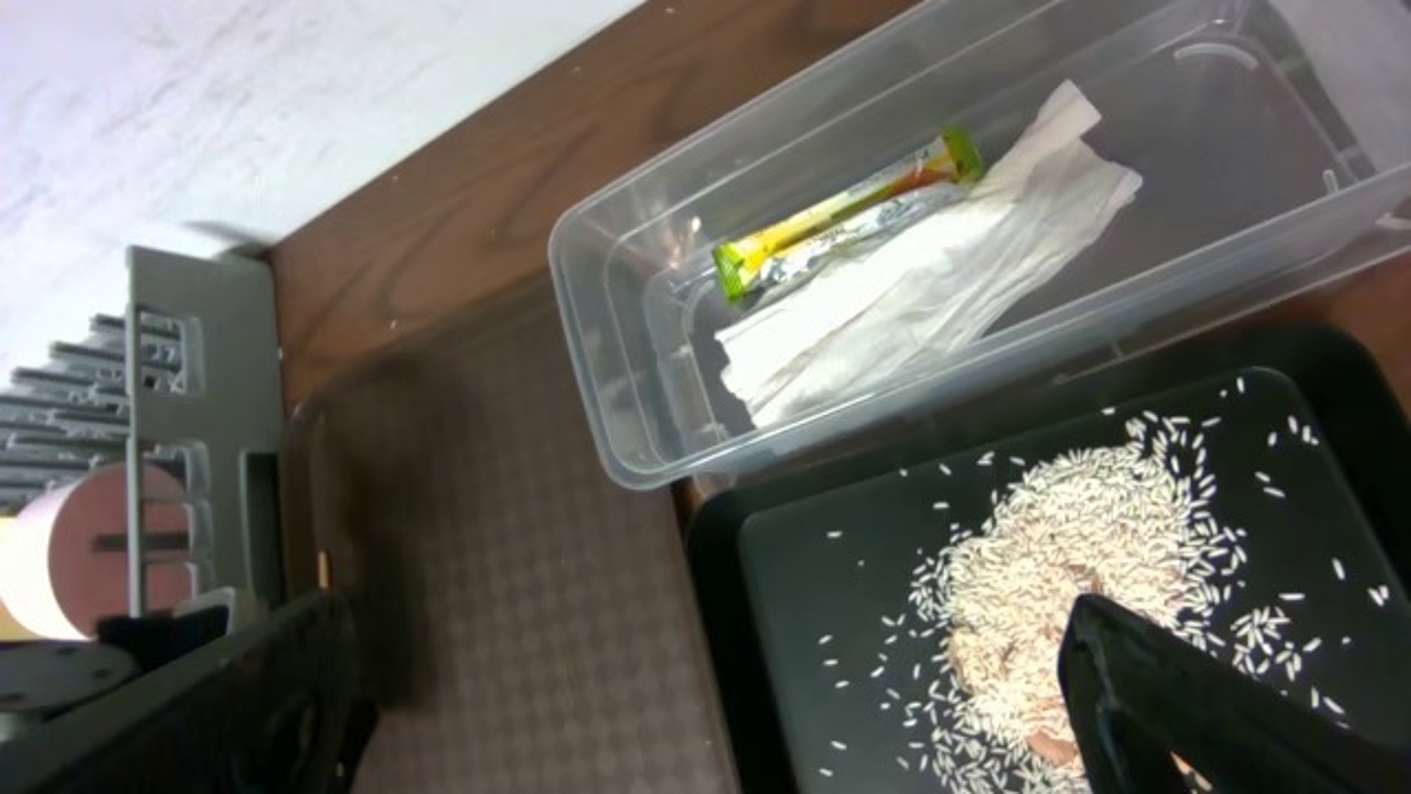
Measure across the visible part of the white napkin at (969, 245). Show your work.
Physical size ≈ 19.4 cm
Edge pixels: (747, 406), (1096, 155)
Size in the image = sqrt((1096 - 747)^2 + (406 - 155)^2) = 430 px
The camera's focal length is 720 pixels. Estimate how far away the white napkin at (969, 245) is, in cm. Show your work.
Depth = focal length * physical size / size in the image = 720 * 19.4 / 430 = 32.5 cm
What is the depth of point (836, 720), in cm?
33.4
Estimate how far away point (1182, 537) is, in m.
0.289
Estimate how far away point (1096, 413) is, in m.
0.310
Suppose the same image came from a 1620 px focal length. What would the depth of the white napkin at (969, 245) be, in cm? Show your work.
Depth = focal length * physical size / size in the image = 1620 * 19.4 / 430 = 73.1 cm
